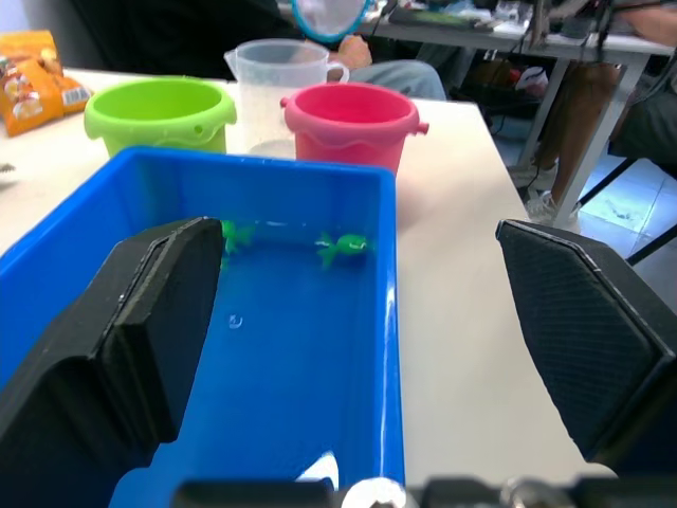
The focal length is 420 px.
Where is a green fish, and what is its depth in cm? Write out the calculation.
Location: (351, 243)
Opposite edges: (318, 253), (358, 236)
Span in the image = √((358 − 318)² + (253 − 236)²) = 43 px
Physical span ≈ 3.4 cm
Depth = focal length × physical span ÷ span in the image = 420 × 3.4 ÷ 43 = 33.2 cm
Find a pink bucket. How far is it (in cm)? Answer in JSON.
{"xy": [328, 106], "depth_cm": 39.5}
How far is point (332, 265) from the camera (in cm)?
30.7
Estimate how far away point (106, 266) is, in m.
0.066
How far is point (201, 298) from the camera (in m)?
0.082
